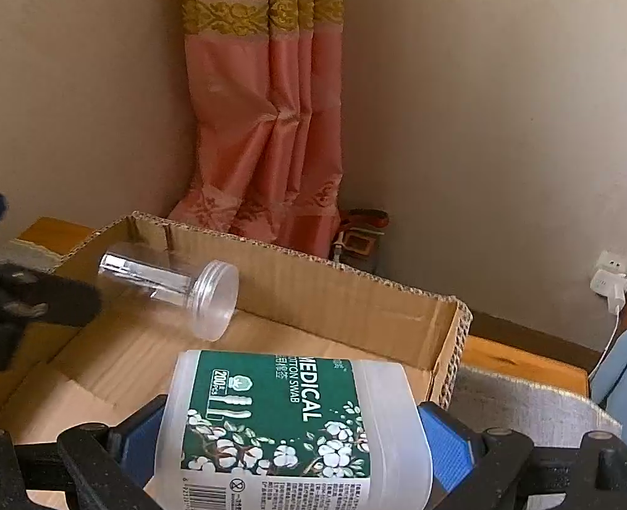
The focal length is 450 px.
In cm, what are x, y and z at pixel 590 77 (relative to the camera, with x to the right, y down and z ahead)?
(52.7, -35.1, 72.0)

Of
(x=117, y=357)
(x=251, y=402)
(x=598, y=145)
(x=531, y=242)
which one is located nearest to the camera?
(x=251, y=402)

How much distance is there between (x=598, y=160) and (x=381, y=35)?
0.50 meters

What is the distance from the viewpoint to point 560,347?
102.0 cm

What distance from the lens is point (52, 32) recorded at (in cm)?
44.2

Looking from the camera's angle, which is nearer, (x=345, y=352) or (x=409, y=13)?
(x=345, y=352)

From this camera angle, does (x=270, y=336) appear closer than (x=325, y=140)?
Yes

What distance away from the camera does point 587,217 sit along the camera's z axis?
2.824 ft

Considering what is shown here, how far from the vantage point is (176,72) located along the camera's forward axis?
0.70 metres

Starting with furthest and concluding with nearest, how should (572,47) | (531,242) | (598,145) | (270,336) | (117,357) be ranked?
1. (531,242)
2. (598,145)
3. (572,47)
4. (270,336)
5. (117,357)

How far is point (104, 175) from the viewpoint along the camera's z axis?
2.018 ft

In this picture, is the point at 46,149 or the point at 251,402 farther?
the point at 46,149

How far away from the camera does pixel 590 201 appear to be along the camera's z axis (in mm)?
839

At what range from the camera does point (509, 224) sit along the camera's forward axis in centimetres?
94.3

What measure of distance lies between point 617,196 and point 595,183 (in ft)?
0.20

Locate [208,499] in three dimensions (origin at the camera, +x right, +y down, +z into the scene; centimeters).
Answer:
(-2.7, 6.2, 10.4)

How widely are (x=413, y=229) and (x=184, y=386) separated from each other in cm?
95.7

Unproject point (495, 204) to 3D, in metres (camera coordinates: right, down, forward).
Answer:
(0.389, -0.114, 0.934)

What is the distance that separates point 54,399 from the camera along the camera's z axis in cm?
24.8

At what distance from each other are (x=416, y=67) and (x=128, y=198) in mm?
592

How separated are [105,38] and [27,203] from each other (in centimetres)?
24.3

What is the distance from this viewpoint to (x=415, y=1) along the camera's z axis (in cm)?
78.0

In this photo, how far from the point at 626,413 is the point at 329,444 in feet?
2.63
